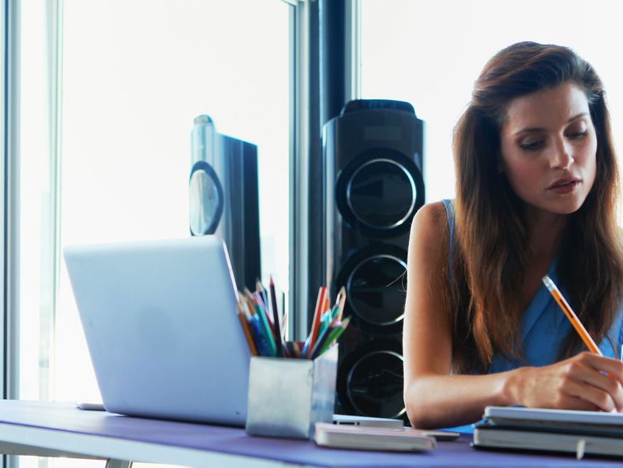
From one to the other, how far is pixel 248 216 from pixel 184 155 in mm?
483

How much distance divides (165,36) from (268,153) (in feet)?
2.26

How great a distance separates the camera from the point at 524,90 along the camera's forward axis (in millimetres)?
1523

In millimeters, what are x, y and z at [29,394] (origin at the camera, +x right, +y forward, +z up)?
(-851, 2513, -484)

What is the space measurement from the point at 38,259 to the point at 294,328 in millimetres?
1262

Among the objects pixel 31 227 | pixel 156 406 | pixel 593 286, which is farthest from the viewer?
pixel 31 227

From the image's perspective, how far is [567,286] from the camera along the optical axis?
155 centimetres

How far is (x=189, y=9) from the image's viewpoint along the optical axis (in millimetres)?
3160

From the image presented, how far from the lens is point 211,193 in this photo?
261 cm

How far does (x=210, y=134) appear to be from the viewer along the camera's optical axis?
2.64m

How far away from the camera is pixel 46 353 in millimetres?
2562

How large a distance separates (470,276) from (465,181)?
0.20 meters

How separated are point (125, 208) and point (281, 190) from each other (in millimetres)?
875

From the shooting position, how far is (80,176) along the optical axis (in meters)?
2.70

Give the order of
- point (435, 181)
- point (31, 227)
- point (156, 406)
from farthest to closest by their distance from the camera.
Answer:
point (435, 181) > point (31, 227) > point (156, 406)

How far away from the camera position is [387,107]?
2.65 metres

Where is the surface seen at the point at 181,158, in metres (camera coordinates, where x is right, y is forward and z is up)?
(-0.48, 3.05, 0.28)

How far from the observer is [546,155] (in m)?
1.47

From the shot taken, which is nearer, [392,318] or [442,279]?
[442,279]

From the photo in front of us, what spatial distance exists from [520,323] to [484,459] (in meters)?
0.80

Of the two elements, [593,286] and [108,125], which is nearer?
[593,286]

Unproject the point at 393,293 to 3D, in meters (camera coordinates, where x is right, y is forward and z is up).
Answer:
(0.26, 2.61, -0.19)

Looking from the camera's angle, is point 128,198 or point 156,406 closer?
point 156,406
